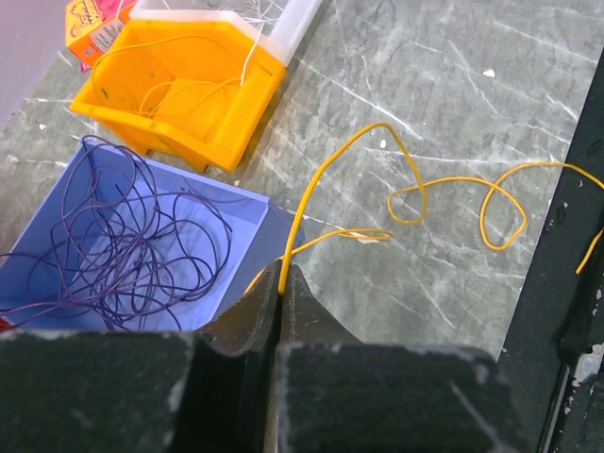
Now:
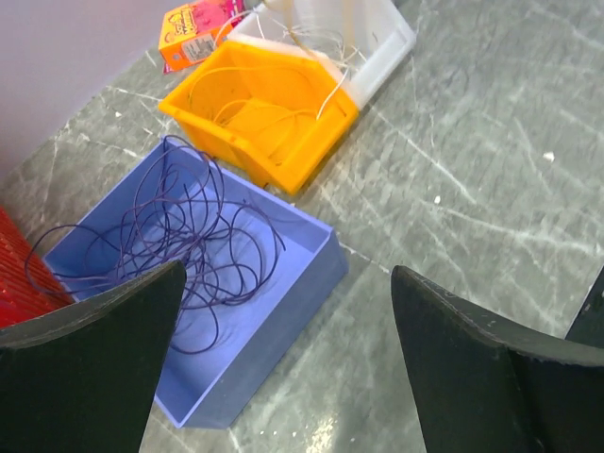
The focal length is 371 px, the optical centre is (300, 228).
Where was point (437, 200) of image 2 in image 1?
[383, 145]
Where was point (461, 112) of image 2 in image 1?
[392, 46]
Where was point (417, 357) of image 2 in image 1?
on the gripper
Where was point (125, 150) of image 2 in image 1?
[57, 163]
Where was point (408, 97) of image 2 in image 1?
[336, 42]
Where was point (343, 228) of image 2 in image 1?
[292, 195]
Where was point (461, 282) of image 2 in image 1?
[421, 225]
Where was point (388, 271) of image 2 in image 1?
[344, 230]
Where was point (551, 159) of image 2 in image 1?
[492, 76]
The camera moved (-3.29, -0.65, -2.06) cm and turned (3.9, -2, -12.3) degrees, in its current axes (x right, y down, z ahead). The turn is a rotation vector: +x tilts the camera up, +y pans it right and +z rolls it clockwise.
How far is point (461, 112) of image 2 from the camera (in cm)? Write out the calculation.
Same point in image 1: (392, 46)
Lens distortion: small
Corrected for the turn = (392, 46) rotated by (-3.9, 2, 12.3) degrees = (436, 99)
Shift in x = 436 - 461 = -25 px
Pixels from centre = 436 - 300 = 136 px
Depth = (focal length × move right - pixels from centre × move ahead) / shift = (371 × (-3.29) - 136 × (-2.06)) / (-25) = (-1220.59 - (-280.16)) / (-25) = -940.43 / (-25) = 37.6 cm
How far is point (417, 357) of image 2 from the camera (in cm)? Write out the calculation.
Same point in image 1: it moves with the camera, so can't triangulate
Estimated depth ≈ 11.5 cm
